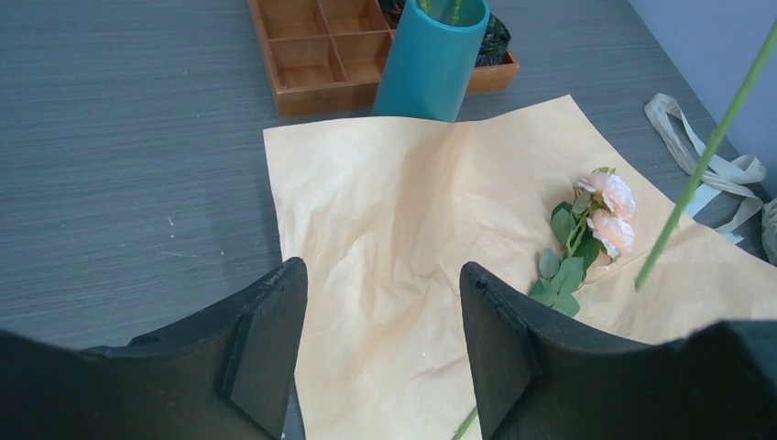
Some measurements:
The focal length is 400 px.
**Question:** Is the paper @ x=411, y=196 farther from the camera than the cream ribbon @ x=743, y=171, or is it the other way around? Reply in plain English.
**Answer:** It would be the cream ribbon.

